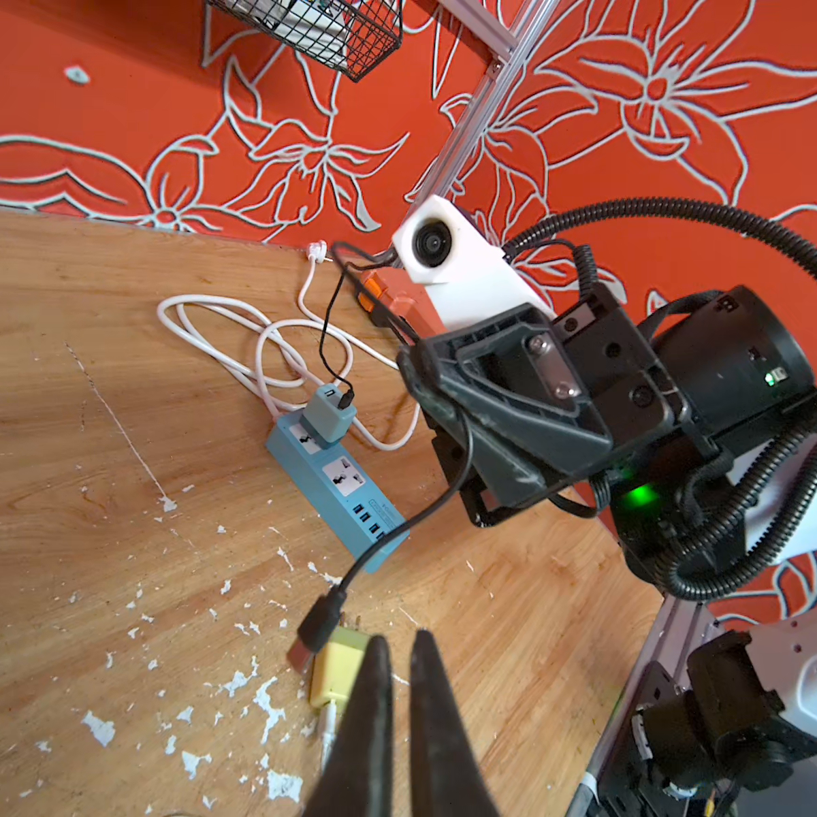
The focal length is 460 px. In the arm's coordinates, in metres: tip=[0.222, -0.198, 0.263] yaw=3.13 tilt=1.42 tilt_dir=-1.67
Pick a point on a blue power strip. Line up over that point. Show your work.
Blue power strip: at (340, 491)
Going straight down, the gripper lands: below the picture
Error right in the picture ≈ 0.065 m
Error up in the picture ≈ 0.239 m
Picture right, in the arm's axes = (cos(yaw), sin(yaw)) = (cos(3.13), sin(3.13)) = (-1.000, 0.012)
Picture up, in the arm's axes = (-sin(yaw), cos(yaw)) = (-0.012, -1.000)
Move = error right × picture right + error up × picture up = 0.065 × (-1.000, 0.012) + 0.239 × (-0.012, -1.000) = (-0.068, -0.238) m
Goal = tip + move = (0.222, -0.198) + (-0.068, -0.238) = (0.154, -0.436) m
Distance to move = √((-0.068)² + (-0.238)²) = 0.248 m
Lined up before moving (within 0.02 m)? 0.248 ≥ 0.02, so no
